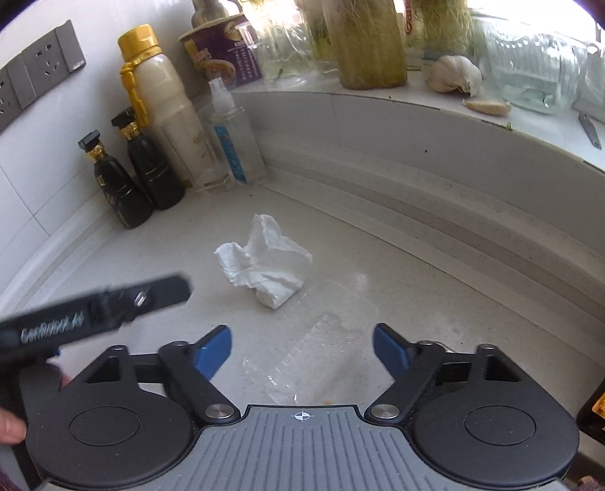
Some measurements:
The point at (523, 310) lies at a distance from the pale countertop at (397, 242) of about 0.10m.
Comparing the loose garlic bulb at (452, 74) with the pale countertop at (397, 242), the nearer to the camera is the loose garlic bulb.
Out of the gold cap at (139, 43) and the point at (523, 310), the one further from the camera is the gold cap at (139, 43).
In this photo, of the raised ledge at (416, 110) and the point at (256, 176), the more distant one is the point at (256, 176).
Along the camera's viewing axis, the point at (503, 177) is 0.12m out.
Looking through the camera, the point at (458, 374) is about 0.07m away.
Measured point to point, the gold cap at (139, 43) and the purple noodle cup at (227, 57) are 0.11m apart.
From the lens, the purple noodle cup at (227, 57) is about 0.25m away.
